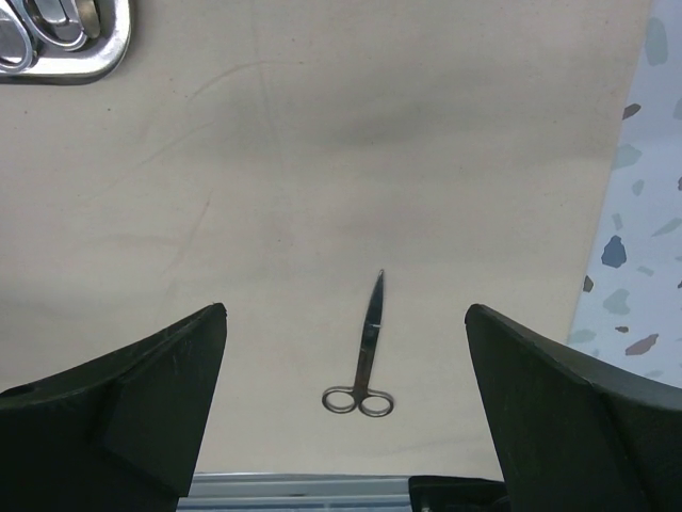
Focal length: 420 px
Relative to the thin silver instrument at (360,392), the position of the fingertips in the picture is higher.
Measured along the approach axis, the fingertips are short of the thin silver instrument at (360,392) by 40 mm.
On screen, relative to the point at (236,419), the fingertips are higher.
